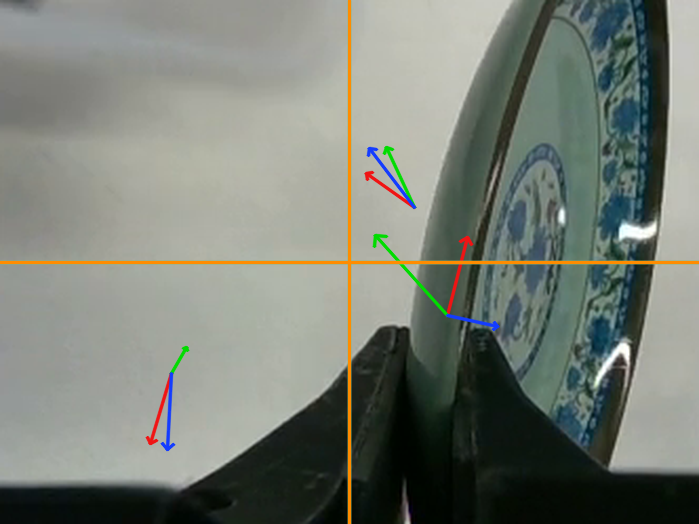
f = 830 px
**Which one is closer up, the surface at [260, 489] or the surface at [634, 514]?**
surface at [634, 514]

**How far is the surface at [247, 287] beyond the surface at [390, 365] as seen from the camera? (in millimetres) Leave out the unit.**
256

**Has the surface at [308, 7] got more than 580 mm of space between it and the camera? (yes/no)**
no

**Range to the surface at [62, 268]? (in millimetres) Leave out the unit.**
331

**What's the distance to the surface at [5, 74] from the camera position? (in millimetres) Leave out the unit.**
317

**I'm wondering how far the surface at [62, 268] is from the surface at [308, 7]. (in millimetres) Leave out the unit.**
164

